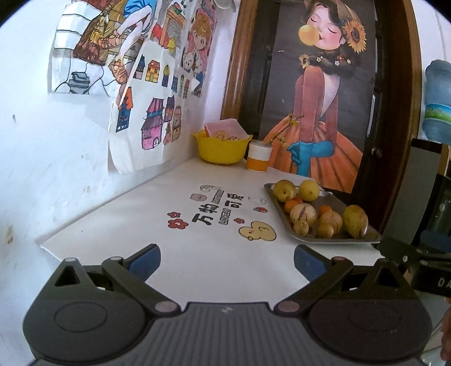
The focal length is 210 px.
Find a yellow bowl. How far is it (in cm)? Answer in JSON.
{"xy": [213, 150], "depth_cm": 68.8}
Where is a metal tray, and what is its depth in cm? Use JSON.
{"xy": [327, 198], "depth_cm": 54.3}
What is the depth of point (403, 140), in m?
0.74
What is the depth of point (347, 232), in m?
0.35
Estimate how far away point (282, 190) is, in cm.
45.7
